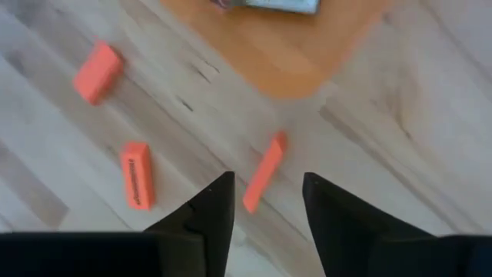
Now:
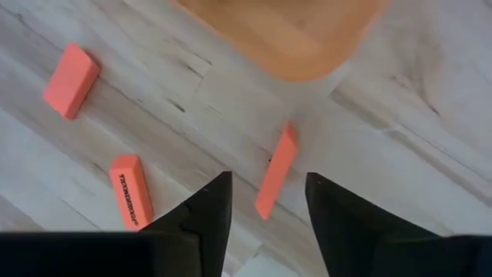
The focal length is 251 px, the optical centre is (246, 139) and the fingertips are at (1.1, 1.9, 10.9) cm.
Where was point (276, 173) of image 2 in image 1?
[264, 173]
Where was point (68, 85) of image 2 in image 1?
[95, 75]
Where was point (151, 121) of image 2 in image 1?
[162, 116]
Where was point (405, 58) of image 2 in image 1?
[385, 87]
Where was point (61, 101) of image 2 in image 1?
[88, 88]
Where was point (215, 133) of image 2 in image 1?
[216, 132]
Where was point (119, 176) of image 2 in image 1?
[129, 160]
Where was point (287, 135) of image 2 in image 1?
[277, 142]
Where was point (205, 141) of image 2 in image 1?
[207, 138]
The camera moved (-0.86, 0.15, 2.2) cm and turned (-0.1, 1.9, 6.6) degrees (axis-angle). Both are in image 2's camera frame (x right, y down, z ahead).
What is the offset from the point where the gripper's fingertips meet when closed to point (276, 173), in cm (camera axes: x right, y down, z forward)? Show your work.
In image 1: (264, 173)
Lens distortion: small
Corrected for the turn = (264, 173) rotated by (0.1, -1.9, -6.6) degrees = (259, 171)
Shift in x = 259 - 276 = -17 px
Pixels from centre = 259 - 246 = 13 px
Depth = (focal length * move right - pixels from centre * move ahead) / shift = (251 * (-0.86) - 13 * 2.2) / (-17) = (-215.86 - 28.6) / (-17) = -244.46 / (-17) = 14.4 cm
Right of the camera = (x - centre x) * depth / focal length = (276 - 246) * 14.4 / 251 = 1.7 cm
Down from the camera = (y - centre y) * depth / focal length = (173 - 139) * 14.4 / 251 = 2.0 cm
Offset = (right, down, depth) - fingertips = (1.7, 2.0, 14.4) - (1.1, 1.9, 10.9) = (0.6, 0.1, 3.5) cm
If I closed now, would that point be between the fingertips? no
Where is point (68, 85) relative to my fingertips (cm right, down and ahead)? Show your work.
In image 1: (95, 75)
Lens distortion: small
Corrected for the turn = (95, 75) rotated by (0.1, -1.9, -6.6) degrees = (77, 92)
Shift in x = 77 - 68 = 9 px, too small to triangulate
Depth ~ 17.1 cm
Right of the camera = (x - centre x) * depth / focal length = (68 - 246) * 17.1 / 251 = -12.1 cm
Down from the camera = (y - centre y) * depth / focal length = (85 - 139) * 17.1 / 251 = -3.7 cm
Offset = (right, down, depth) - fingertips = (-12.1, -3.7, 17.1) - (1.1, 1.9, 10.9) = (-13.2, -5.6, 6.2) cm
If I closed now, would that point be between the fingertips? no
